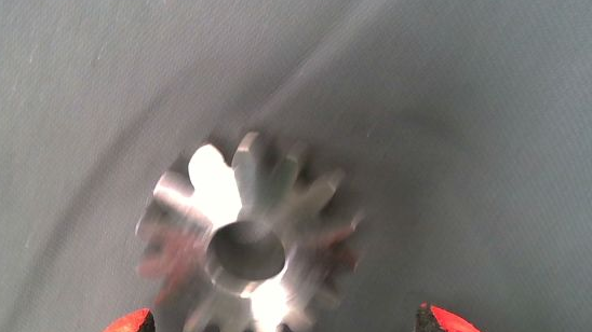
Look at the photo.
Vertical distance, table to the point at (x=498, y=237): 0.0 inches
